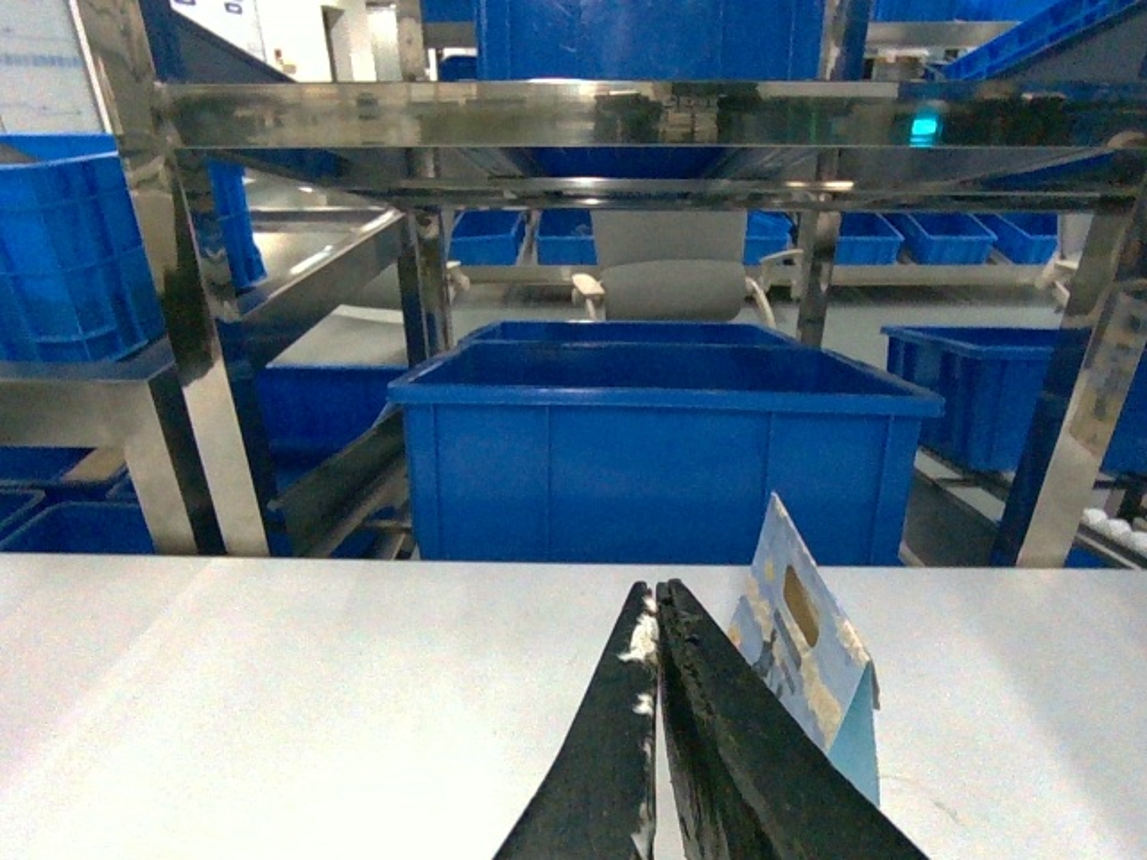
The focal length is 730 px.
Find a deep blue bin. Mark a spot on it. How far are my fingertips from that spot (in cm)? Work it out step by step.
Where the fingertips would meet: pixel (658, 613), depth ≈ 10.0 cm
Deep blue bin: pixel (556, 452), depth ≈ 62.8 cm
Ahead = object depth - fingertip depth = 62.8 - 10.0 = 52.8 cm
Right of the fingertips ≈ -4.2 cm
Down from the fingertips ≈ -2.0 cm
Total distance = √(ahead² + right² + down²) = √(52.8² + (-4.2)² + (-2.0)²) = 53.0 cm
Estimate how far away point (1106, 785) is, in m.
0.407
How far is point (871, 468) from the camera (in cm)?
62.8
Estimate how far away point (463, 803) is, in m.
0.400
